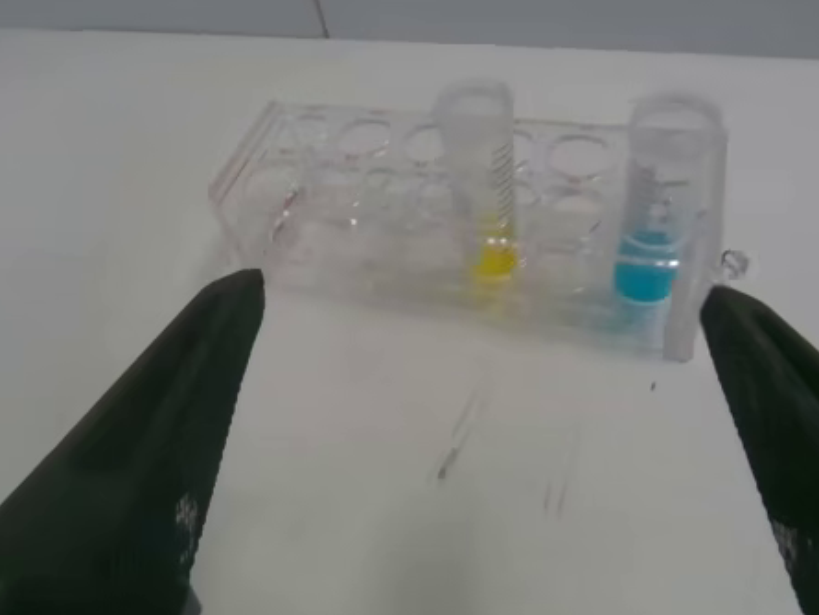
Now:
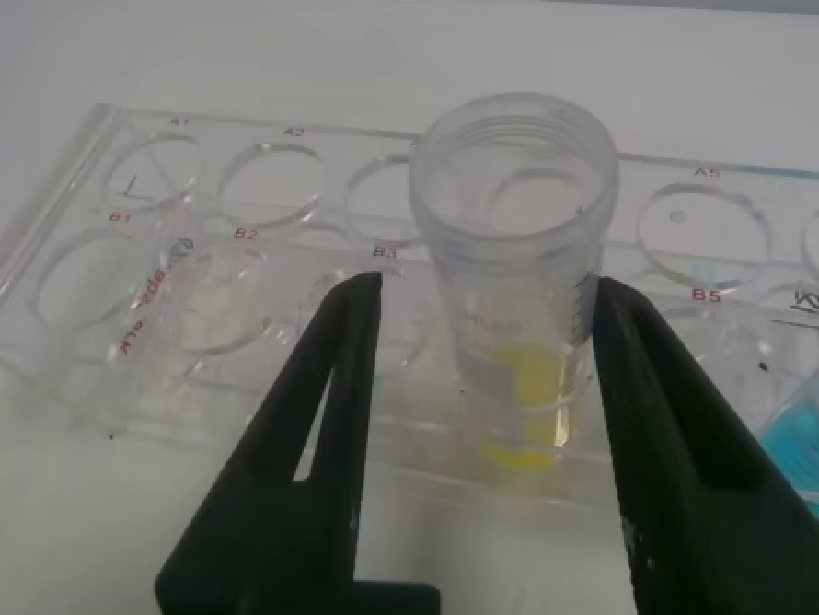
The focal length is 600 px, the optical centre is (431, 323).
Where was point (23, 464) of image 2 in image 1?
hidden
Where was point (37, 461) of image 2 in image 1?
hidden
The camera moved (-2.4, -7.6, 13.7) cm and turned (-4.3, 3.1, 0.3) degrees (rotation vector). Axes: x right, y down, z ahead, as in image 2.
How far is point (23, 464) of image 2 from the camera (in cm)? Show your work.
Match in image 1: hidden, so can't triangulate
Depth ~ 20.3 cm
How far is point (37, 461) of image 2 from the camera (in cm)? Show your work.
Match in image 1: hidden, so can't triangulate
Depth ~ 20.3 cm
